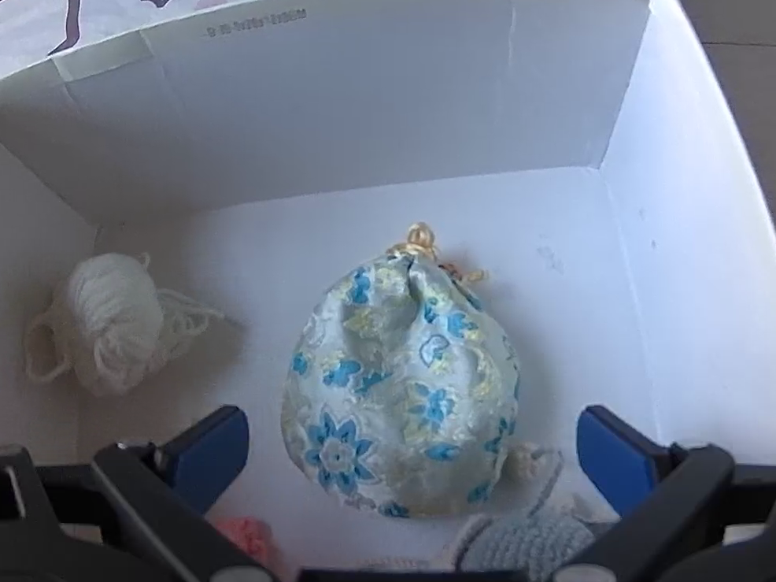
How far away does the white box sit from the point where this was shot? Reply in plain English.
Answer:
Roughly 22.5 cm.
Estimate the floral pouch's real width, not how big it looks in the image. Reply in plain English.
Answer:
Probably around 9.1 cm.
